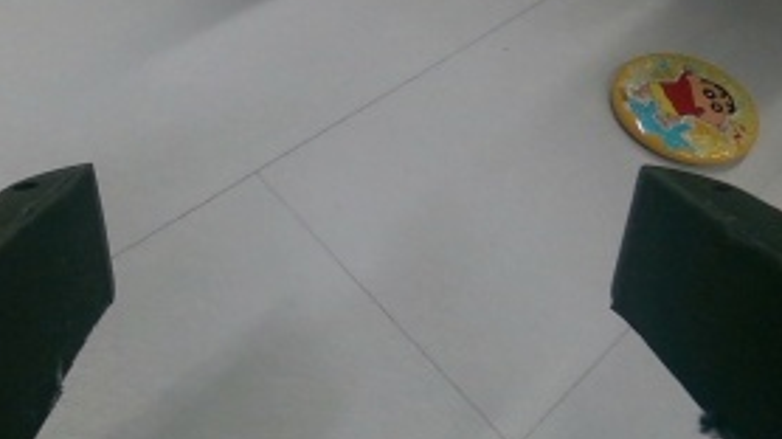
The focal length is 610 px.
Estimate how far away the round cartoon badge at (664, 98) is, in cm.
17.3
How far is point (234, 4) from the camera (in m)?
0.19
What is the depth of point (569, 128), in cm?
18.2
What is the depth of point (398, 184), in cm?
16.6
